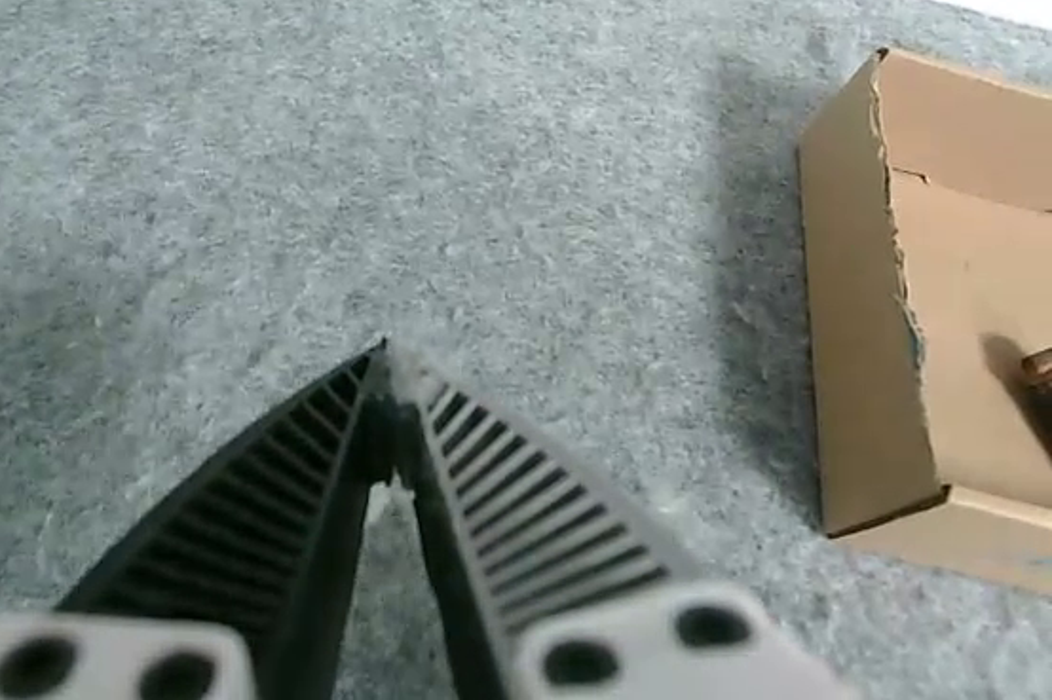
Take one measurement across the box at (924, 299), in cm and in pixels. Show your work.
Physical size ≈ 15.5 cm
Endpoints: (924, 57), (924, 562)
Size in pixels = 562 - 57 = 505 px
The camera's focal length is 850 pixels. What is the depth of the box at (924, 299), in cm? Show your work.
Depth = focal length · physical size / size in pixels = 850 · 15.5 / 505 = 26.1 cm
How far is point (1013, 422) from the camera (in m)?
0.27
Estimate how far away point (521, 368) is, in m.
0.25
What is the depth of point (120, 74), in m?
0.28
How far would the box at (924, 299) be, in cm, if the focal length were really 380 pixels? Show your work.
Depth = focal length · physical size / size in pixels = 380 · 15.5 / 505 = 11.7 cm
